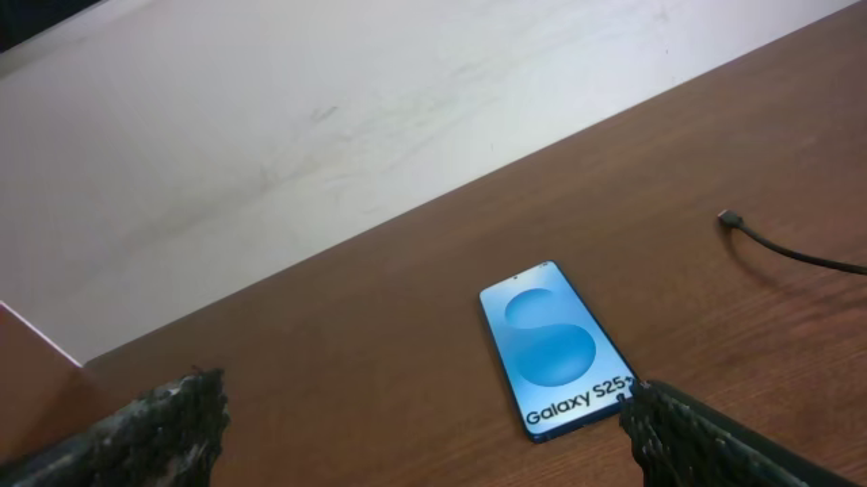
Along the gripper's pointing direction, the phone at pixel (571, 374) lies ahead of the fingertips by 15.4 cm.
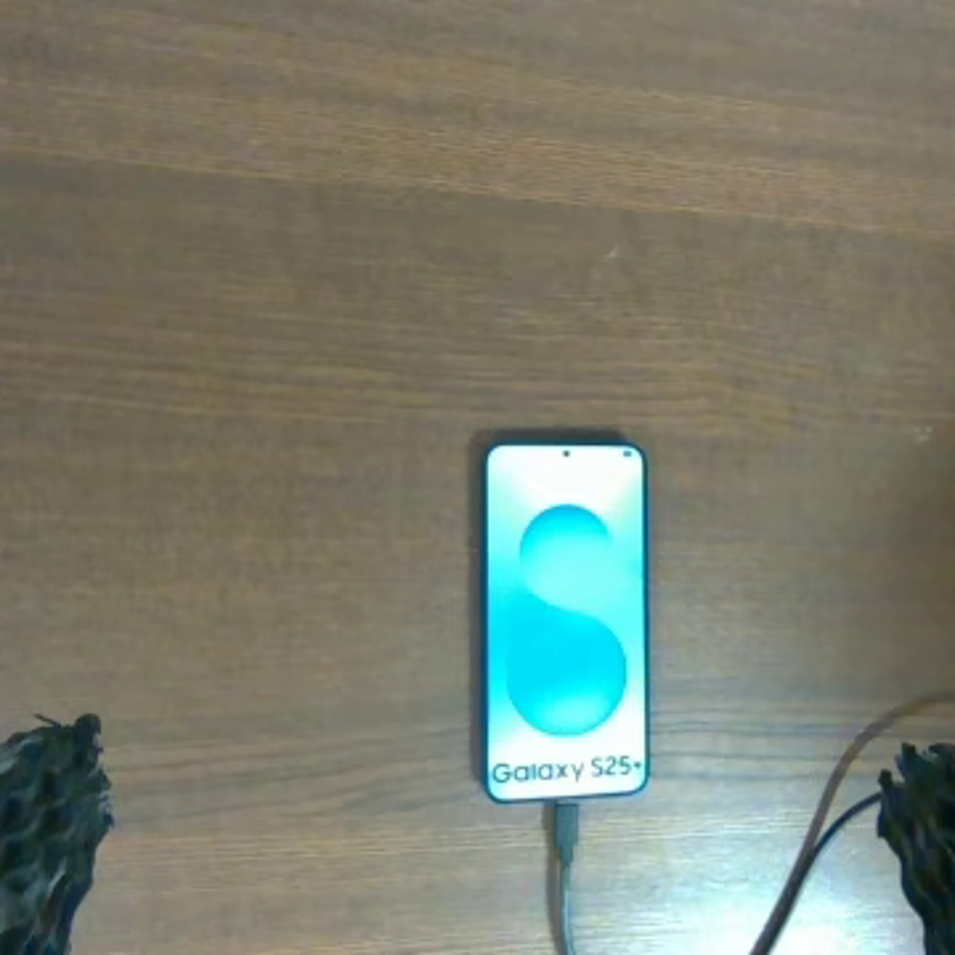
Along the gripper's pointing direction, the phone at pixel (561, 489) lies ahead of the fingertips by 27.6 cm.
